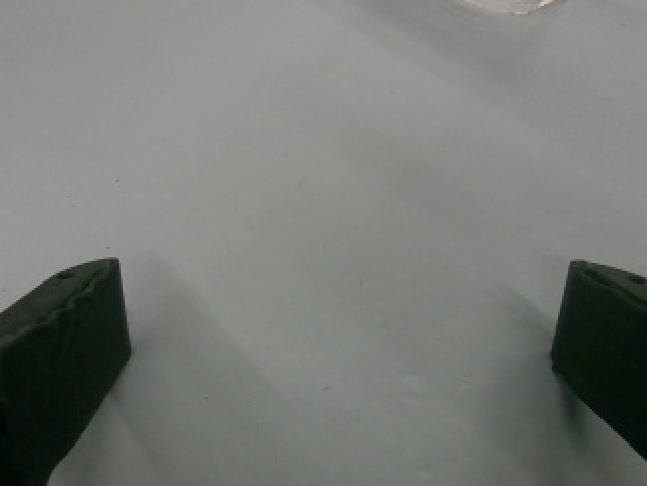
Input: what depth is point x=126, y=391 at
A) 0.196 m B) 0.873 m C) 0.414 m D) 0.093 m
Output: D
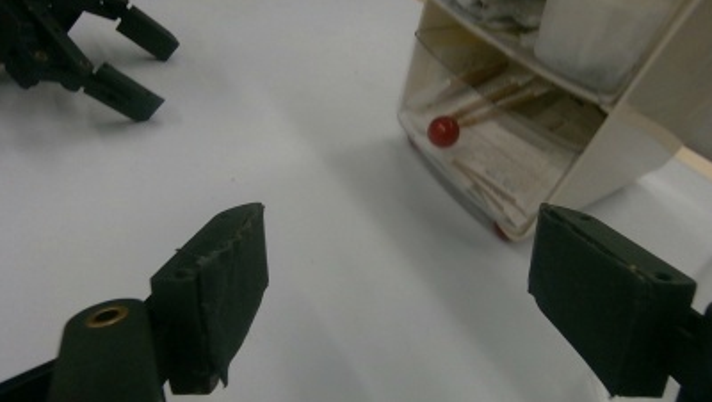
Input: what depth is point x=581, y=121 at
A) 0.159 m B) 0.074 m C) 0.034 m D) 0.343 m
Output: A
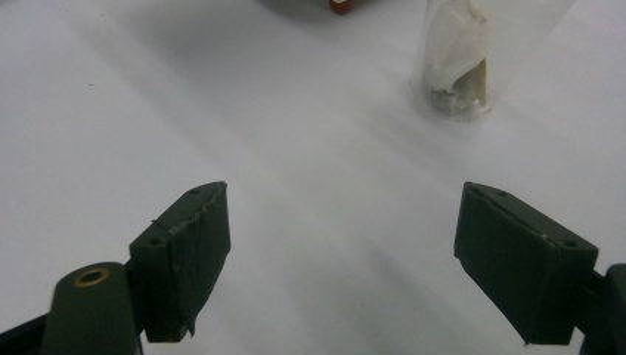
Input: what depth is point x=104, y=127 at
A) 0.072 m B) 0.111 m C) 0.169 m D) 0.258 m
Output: C
